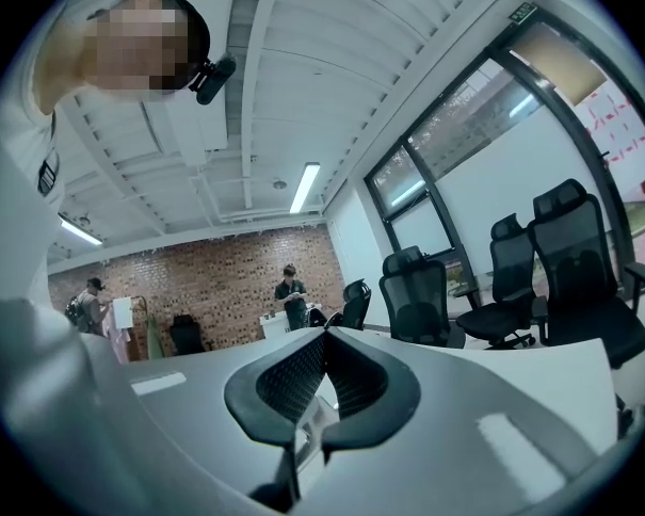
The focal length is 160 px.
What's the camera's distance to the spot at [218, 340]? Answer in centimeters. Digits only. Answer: 224.4
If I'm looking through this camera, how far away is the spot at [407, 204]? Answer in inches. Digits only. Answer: 75.6
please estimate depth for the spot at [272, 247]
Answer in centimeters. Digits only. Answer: 303.5
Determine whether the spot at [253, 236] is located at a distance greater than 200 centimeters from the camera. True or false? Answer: True
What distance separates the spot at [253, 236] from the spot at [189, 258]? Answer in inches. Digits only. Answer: 49.3
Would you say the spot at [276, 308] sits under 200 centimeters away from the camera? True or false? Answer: False
